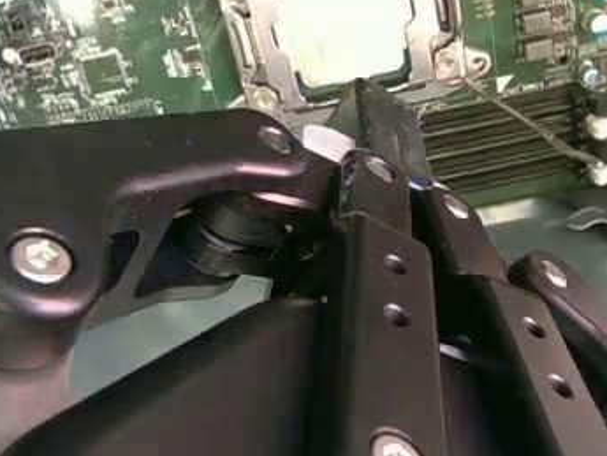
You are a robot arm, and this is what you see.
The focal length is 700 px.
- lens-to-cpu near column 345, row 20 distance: 24.4 cm
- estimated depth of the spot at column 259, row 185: 10.9 cm
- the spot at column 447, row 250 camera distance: 11.3 cm
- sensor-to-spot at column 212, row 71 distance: 26.3 cm
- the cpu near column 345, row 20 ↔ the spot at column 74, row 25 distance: 10.0 cm
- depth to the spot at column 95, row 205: 8.2 cm
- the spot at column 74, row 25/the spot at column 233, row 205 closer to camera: the spot at column 233, row 205
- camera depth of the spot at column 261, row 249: 11.3 cm
